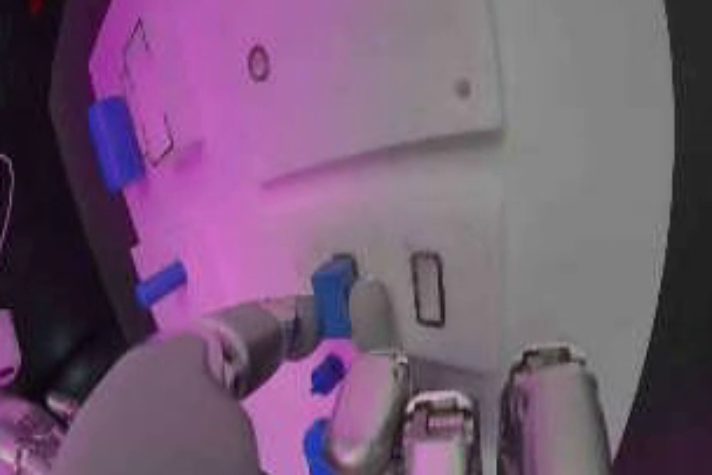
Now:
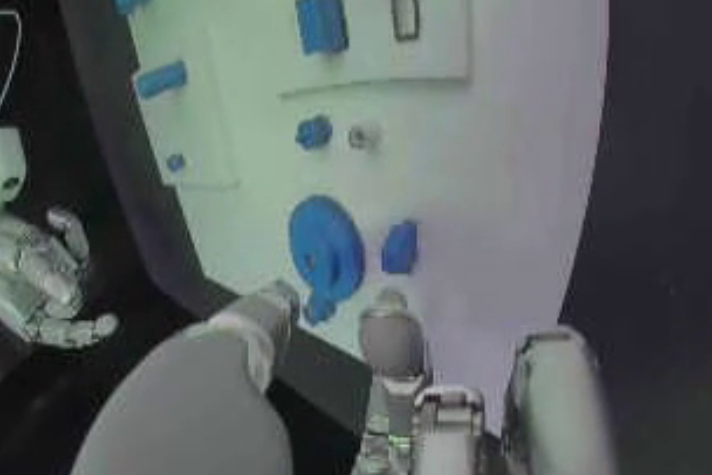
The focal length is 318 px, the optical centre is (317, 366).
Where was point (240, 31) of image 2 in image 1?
[241, 256]
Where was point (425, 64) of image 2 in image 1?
[450, 353]
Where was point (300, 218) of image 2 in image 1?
[317, 449]
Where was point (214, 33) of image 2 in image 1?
[213, 247]
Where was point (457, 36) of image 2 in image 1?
[487, 329]
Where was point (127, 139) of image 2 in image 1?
[131, 298]
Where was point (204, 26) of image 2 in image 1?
[203, 236]
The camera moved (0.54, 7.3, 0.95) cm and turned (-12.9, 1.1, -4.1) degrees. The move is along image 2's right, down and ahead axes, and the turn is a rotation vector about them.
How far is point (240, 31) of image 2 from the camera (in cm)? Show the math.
Same point in image 1: (241, 256)
Lens distortion: too large to triangulate
Estimated depth ≈ 15.1 cm
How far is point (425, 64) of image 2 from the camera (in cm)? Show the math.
Same point in image 1: (450, 353)
Lens distortion: too large to triangulate
Estimated depth ≈ 10.3 cm
